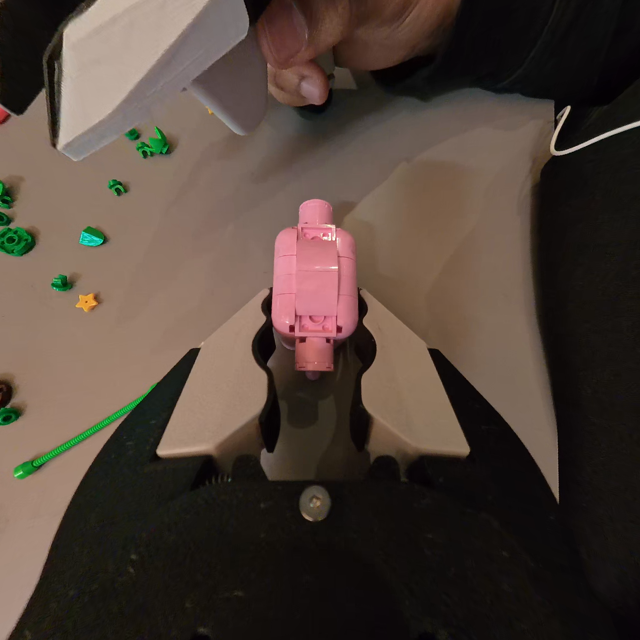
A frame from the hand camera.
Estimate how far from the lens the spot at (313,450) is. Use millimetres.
It's 137mm away.
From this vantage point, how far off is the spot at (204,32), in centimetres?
Close to 7.0cm.
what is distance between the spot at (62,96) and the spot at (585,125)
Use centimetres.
Roughly 26.0cm.
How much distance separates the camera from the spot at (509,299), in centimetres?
It's roughly 16.3cm from the lens.
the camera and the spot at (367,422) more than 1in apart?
Yes.
